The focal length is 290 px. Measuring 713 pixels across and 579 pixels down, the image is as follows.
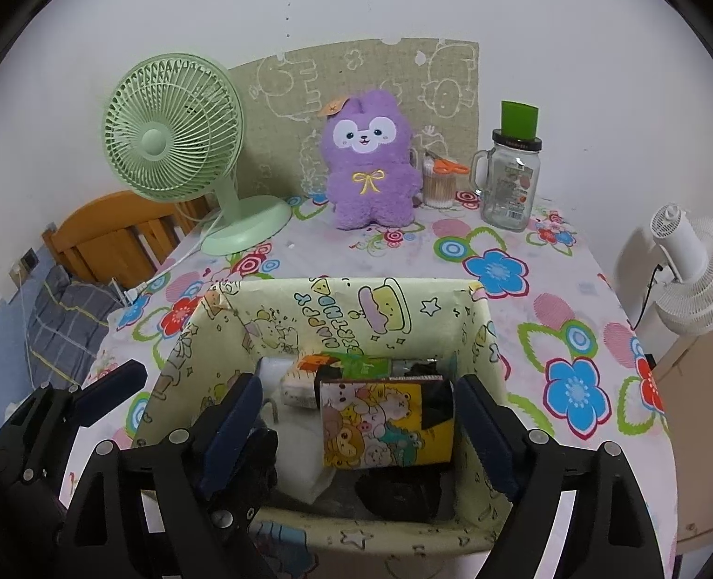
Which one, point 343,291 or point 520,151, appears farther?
point 520,151

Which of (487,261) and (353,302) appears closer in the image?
(353,302)

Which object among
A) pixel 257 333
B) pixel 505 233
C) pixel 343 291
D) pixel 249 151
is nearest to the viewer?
pixel 343 291

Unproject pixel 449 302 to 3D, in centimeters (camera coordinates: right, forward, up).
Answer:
(6.0, 17.9, -0.8)

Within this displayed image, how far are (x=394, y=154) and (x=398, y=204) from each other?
0.072 meters

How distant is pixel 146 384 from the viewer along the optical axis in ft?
0.812

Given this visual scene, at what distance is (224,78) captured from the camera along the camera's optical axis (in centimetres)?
23.5

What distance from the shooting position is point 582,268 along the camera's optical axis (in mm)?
302

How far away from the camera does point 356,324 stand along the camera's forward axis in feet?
0.656

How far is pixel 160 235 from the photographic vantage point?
0.593 meters

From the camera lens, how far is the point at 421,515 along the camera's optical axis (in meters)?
0.120

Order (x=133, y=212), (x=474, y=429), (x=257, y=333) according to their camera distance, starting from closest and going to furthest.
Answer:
(x=474, y=429), (x=257, y=333), (x=133, y=212)

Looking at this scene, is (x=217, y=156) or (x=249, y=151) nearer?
(x=217, y=156)

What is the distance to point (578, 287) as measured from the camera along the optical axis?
0.915 feet

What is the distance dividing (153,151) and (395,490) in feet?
1.324

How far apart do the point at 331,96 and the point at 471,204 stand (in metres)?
0.297

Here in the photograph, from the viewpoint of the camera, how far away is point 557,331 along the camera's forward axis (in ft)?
0.788

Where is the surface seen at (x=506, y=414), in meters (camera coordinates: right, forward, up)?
(0.050, 0.080, -0.042)

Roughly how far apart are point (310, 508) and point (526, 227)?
44.5 cm

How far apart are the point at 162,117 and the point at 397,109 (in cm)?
32.8

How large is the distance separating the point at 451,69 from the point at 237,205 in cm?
41.5

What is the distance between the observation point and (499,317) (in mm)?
265

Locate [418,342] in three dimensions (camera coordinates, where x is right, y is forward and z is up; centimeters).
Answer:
(4.5, 20.2, -3.8)
